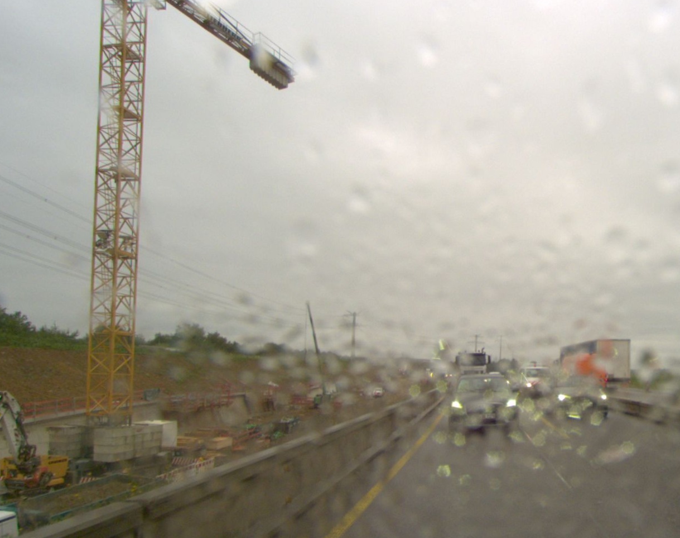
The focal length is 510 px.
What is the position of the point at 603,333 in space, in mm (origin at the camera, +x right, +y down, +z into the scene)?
(18342, 3977, 32102)

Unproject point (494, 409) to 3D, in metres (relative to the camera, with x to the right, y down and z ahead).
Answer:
(3.64, 3.20, 11.25)

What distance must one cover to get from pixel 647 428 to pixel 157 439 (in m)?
31.7

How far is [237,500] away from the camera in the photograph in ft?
14.1

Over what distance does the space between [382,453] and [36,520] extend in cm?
1674

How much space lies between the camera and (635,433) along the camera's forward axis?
11.0m

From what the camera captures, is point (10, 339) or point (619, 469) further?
point (10, 339)

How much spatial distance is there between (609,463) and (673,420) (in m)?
5.42

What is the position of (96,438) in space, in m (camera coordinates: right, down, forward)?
(-13.58, 10.06, 33.25)

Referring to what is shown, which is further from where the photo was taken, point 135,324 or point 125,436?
point 135,324

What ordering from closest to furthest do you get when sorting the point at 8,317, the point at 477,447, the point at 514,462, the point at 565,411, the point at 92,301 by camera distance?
the point at 514,462 → the point at 477,447 → the point at 565,411 → the point at 92,301 → the point at 8,317

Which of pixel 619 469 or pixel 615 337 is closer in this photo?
pixel 619 469

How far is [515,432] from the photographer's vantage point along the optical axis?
470 inches

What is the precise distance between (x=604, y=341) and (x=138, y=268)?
31.1 m

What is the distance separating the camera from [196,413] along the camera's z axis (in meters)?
64.2

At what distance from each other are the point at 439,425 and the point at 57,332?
244ft

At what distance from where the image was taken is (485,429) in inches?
463

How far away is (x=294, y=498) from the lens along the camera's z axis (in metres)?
5.46

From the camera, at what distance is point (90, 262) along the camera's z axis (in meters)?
36.7

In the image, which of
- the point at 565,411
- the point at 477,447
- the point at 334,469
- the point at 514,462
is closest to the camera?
the point at 334,469

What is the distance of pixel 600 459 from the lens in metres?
8.13

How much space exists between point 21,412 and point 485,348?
3138cm

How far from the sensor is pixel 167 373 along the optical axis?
238ft
